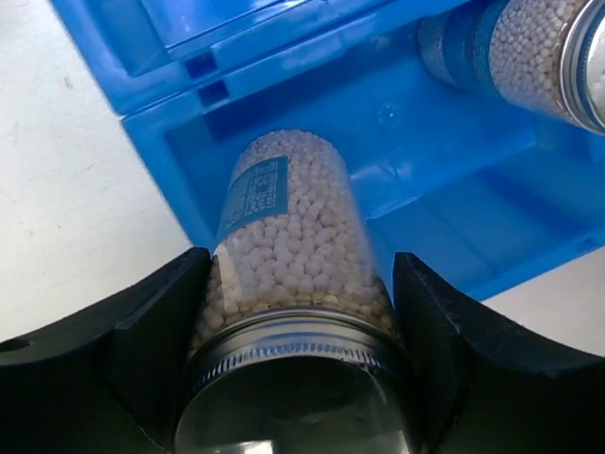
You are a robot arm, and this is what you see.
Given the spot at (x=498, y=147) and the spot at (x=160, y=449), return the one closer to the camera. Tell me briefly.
Going with the spot at (x=160, y=449).
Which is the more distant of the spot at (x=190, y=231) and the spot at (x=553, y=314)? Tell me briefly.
That would be the spot at (x=553, y=314).
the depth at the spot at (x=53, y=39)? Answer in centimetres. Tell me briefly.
25.9 cm.
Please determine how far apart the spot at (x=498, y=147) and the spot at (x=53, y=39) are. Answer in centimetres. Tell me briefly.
Somewhere around 28.7 cm.
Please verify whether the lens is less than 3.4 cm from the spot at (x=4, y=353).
No
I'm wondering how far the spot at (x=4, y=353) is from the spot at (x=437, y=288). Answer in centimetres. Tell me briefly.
The distance is about 8.3 cm.
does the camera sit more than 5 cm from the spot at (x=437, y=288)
Yes
